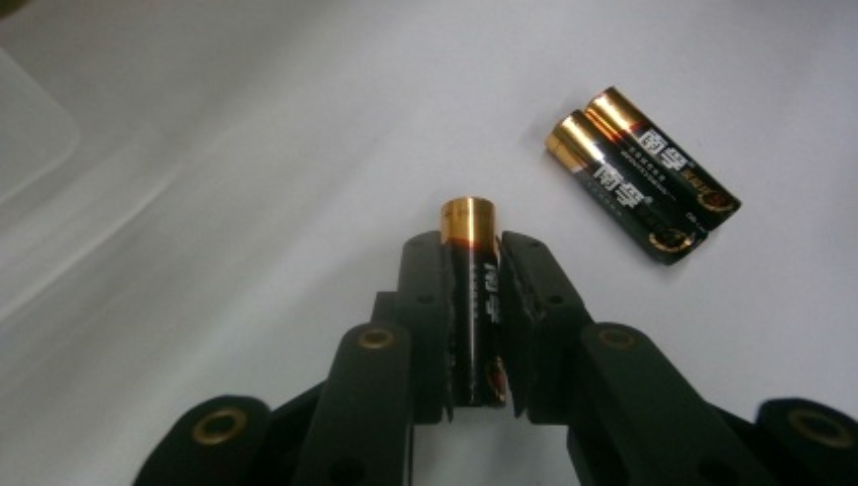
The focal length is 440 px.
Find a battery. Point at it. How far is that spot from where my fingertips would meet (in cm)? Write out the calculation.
Where the fingertips would meet: pixel (466, 272), depth ≈ 11.4 cm
Battery: pixel (674, 171), depth ≈ 12.1 cm
Ahead = object depth − fingertip depth = 12.1 − 11.4 = 0.7 cm
Right of the fingertips ≈ 5.9 cm
Down from the fingertips ≈ -2.7 cm
Straight-line distance = √(ahead² + right² + down²) = √(0.7² + 5.9² + (-2.7)²) = 6.5 cm
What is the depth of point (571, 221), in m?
0.13
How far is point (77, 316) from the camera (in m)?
0.10
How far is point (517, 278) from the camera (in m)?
0.08
